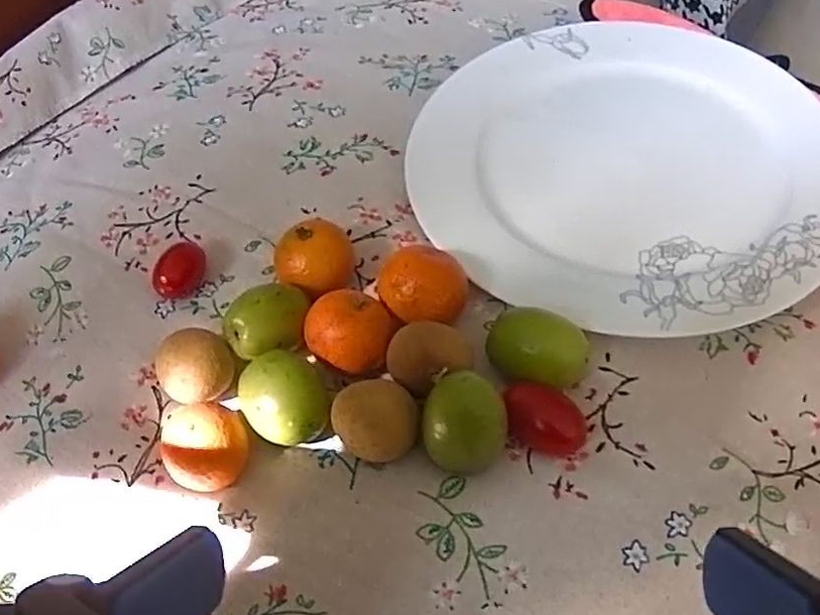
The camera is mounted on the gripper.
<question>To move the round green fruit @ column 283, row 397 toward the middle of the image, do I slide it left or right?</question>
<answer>right</answer>
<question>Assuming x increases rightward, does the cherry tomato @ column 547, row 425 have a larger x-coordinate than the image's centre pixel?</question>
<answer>yes</answer>
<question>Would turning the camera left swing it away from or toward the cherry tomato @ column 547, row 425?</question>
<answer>away from</answer>
